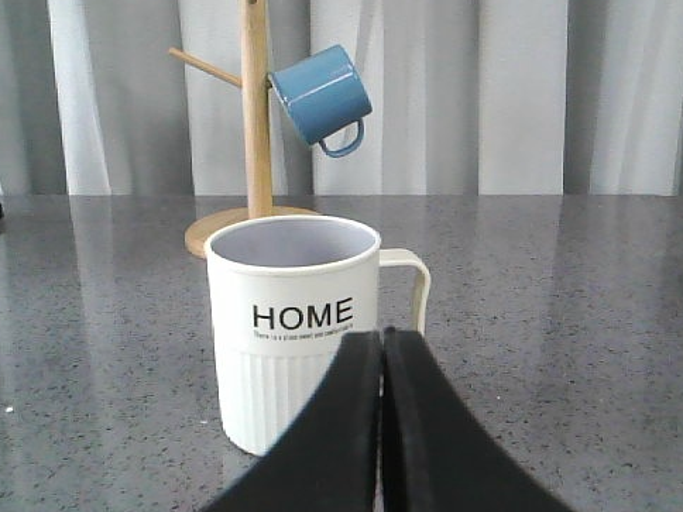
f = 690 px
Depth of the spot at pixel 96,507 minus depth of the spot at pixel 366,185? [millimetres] -453
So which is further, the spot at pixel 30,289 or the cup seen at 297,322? spot at pixel 30,289
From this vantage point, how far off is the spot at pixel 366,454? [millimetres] 79
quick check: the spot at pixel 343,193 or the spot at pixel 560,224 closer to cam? spot at pixel 560,224
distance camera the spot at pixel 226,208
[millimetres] 715
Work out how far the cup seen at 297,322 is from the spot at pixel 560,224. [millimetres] 417
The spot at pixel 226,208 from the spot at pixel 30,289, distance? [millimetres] 228
